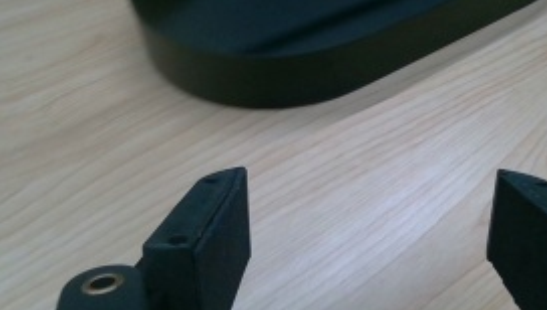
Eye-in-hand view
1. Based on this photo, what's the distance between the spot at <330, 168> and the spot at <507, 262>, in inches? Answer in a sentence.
The spot at <330, 168> and the spot at <507, 262> sit about 4.1 in from each other.
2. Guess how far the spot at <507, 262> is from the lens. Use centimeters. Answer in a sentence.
The spot at <507, 262> has a depth from the camera of 8.8 cm.
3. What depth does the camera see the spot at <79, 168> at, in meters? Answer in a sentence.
The distance between the lens and the spot at <79, 168> is 0.201 m.
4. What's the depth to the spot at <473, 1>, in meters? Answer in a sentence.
Relative to the camera, the spot at <473, 1> sits at a depth of 0.230 m.
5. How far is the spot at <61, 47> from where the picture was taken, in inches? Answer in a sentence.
The estimated depth of the spot at <61, 47> from the camera is 10.6 in.
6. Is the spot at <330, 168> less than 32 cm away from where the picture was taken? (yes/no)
yes
